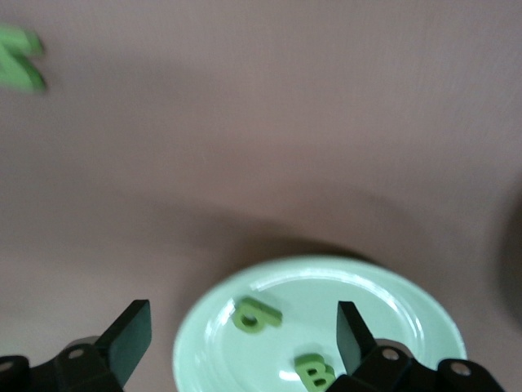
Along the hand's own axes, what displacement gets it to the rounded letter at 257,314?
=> Right by 0.6 cm, down by 2.3 cm, forward by 5.4 cm
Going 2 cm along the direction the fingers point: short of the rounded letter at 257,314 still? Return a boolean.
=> True
